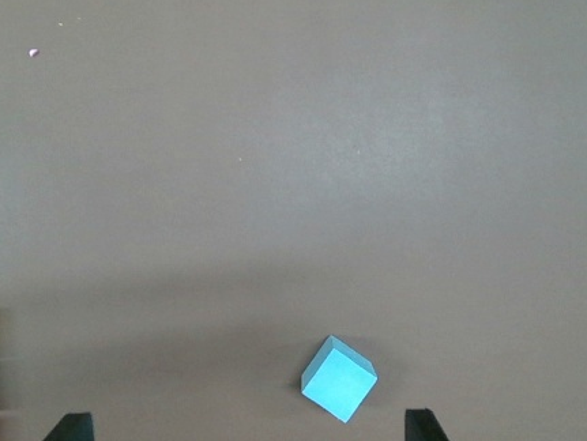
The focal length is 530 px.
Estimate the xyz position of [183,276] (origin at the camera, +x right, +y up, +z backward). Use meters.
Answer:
(-0.130, -0.066, -0.617)

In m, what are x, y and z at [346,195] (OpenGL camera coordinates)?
(0.061, 0.029, -0.612)

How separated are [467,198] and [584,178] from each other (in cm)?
13.6

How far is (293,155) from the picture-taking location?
0.610m

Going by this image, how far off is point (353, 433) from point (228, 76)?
0.444m

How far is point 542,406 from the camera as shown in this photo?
620mm

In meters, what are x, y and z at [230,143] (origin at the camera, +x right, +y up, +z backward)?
(-0.072, 0.089, -0.610)

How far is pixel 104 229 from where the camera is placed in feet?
2.020

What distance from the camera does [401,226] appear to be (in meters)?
0.612

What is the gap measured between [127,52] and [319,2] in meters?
0.228

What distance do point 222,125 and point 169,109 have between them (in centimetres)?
6.4

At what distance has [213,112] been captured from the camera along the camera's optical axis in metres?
0.609

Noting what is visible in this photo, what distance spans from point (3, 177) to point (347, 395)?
46.8cm

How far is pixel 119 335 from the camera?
0.621 meters

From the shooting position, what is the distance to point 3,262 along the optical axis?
2.029 feet

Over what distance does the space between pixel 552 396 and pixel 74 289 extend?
579 millimetres

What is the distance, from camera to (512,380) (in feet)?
2.030

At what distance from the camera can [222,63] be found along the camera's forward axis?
1.989ft
